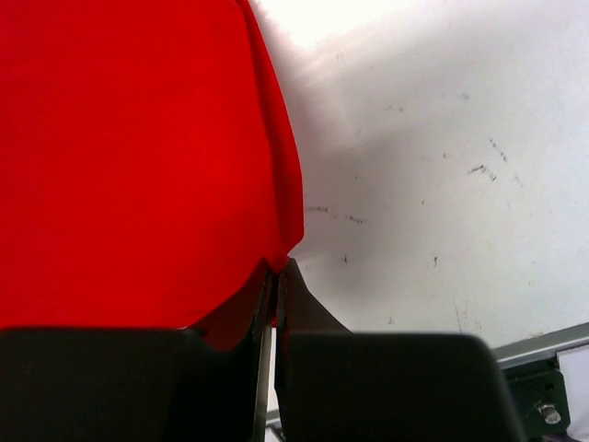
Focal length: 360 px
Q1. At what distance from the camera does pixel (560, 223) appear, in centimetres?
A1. 19.2

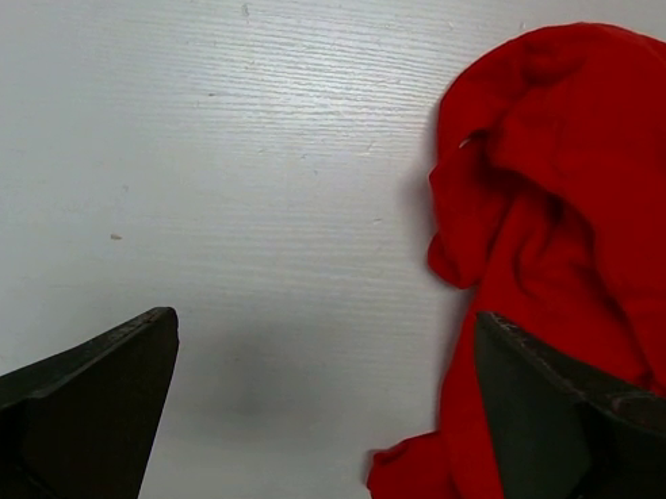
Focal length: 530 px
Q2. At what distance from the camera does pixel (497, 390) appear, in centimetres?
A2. 12.6

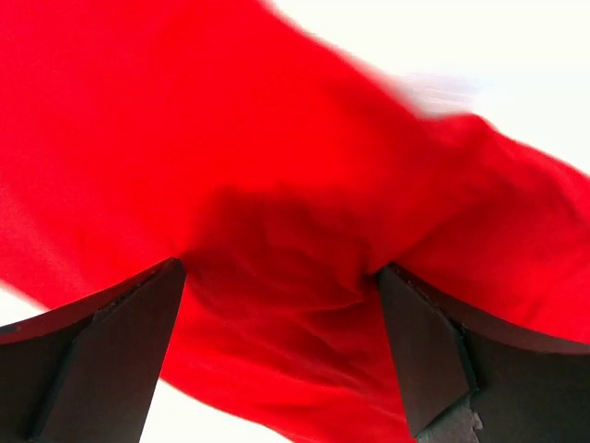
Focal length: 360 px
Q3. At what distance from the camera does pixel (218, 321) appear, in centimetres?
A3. 15.9

